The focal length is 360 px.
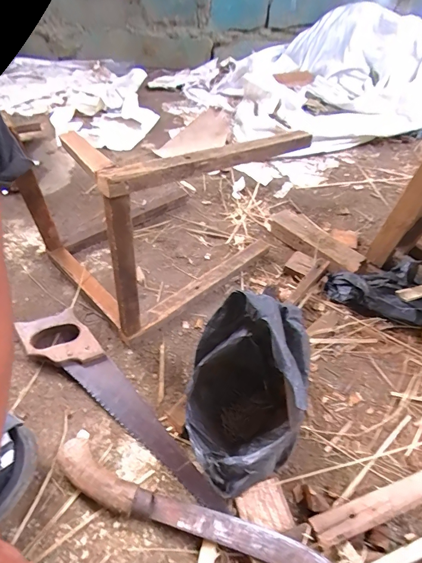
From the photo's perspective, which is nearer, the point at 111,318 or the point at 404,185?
the point at 111,318

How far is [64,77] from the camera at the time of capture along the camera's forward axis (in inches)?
54.40

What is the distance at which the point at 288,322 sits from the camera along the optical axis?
46.6 cm

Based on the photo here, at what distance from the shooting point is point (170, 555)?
414 mm

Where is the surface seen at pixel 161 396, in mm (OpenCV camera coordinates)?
(-75, 174, 543)

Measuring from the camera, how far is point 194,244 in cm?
79.8

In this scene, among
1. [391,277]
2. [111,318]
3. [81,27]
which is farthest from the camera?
[81,27]

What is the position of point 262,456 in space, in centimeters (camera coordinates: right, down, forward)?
(5.7, 19.3, 39.6)

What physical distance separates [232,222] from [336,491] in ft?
1.913

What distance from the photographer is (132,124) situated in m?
1.117

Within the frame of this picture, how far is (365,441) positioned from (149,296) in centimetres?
42.5

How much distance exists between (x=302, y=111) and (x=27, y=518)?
1231 millimetres

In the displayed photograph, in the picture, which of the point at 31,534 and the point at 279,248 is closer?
the point at 31,534

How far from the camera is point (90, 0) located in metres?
1.350

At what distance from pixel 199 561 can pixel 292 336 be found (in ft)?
0.914

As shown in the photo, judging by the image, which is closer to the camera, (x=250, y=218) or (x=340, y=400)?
(x=340, y=400)

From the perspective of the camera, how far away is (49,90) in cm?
128.1

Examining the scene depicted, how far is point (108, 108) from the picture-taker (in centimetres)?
116.7

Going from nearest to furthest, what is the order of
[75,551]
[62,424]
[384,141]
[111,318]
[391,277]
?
[75,551], [62,424], [111,318], [391,277], [384,141]

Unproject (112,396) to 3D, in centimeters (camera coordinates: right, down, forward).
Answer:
(-14.4, 16.9, 52.7)

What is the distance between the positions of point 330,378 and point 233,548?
277mm

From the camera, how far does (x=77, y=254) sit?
2.438ft

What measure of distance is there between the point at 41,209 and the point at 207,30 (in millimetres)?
1096
